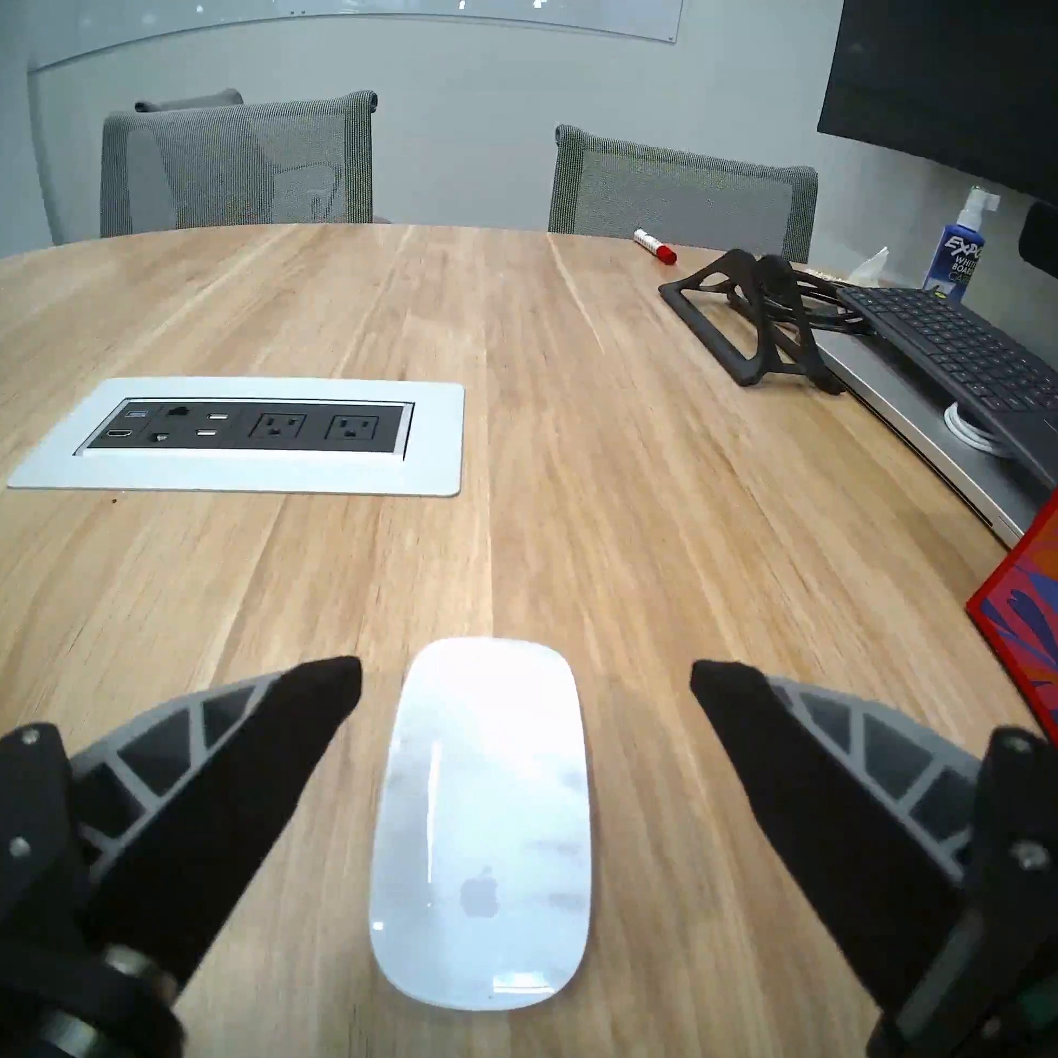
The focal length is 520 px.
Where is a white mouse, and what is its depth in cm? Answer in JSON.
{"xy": [481, 836], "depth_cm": 13.1}
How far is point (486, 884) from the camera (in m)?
0.123
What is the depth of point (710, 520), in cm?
26.7
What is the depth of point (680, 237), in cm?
81.0
